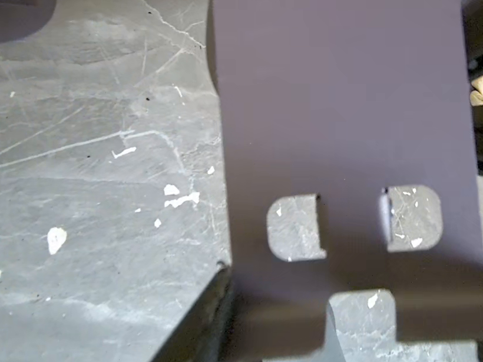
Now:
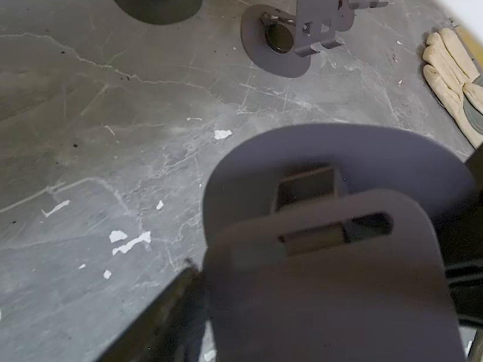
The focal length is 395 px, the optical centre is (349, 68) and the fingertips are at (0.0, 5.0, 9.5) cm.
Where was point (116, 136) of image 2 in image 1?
[183, 98]
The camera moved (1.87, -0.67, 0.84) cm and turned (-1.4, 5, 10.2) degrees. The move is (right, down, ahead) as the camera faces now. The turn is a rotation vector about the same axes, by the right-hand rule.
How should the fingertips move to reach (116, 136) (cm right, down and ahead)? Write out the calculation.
In image 1: (183, 98)
Lens distortion: small
Corrected for the turn = (183, 98) rotated by (1.4, -5, -10.2) degrees = (149, 123)
Parallax in x = 149 - 116 = 33 px
Pixels from centre = 149 - 349 = -200 px
Depth = (focal length * move right - pixels from centre * move ahead) / parallax = (395 * 1.87 - (-200) * 0.84) / 33 = (738.65 - (-168)) / 33 = 906.65 / 33 = 27.5 cm
Right of the camera ~ -16.3 cm
Down from the camera ~ 4.5 cm
Offset = (right, down, depth) - fingertips = (-16.3, 4.5, 27.5) - (0.0, 5.0, 9.5) = (-16.3, -0.5, 18.0) cm
Is that point where the fingertips would close? no
